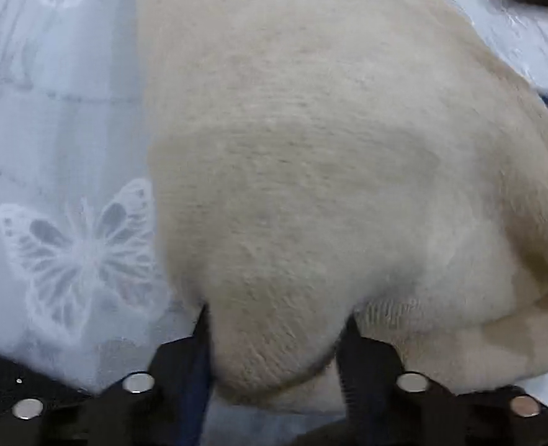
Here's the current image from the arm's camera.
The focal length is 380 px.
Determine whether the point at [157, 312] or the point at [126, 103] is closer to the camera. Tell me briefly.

The point at [157, 312] is closer to the camera.

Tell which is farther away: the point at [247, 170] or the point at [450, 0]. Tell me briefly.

Farther: the point at [450, 0]

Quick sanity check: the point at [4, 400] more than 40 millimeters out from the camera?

yep

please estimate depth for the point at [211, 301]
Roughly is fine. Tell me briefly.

Estimated at 99 millimeters.

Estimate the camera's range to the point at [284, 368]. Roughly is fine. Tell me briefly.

Maybe 95 millimeters.

